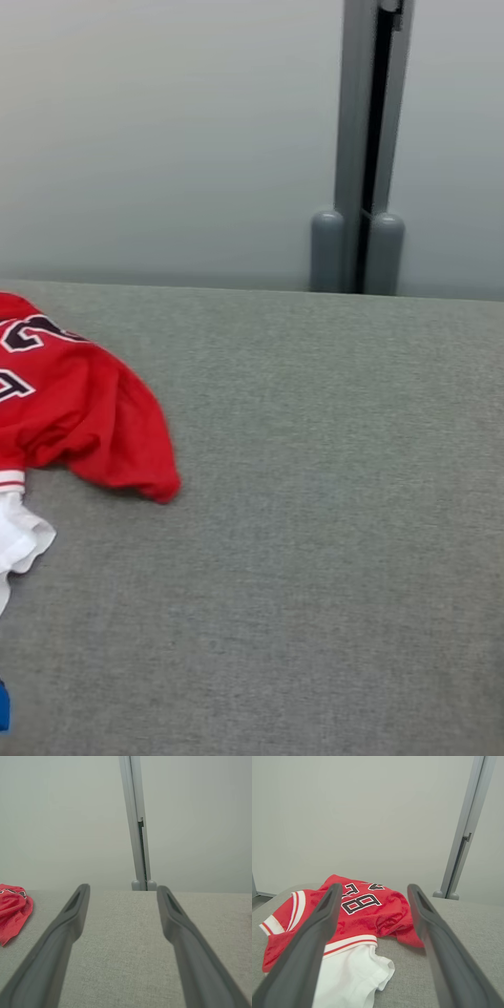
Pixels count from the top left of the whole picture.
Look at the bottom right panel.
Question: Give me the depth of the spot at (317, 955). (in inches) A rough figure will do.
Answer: The depth is 3 in.

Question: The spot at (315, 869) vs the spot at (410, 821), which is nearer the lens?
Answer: The spot at (410, 821) is closest.

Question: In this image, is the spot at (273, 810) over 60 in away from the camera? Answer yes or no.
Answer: no

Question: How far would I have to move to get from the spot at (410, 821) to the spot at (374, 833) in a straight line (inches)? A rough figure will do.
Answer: Around 6 in, point to point.

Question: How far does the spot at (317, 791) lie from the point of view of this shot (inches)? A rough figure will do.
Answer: I'd say 27 in.

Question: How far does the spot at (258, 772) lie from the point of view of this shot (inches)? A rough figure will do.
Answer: 27 in from the camera.

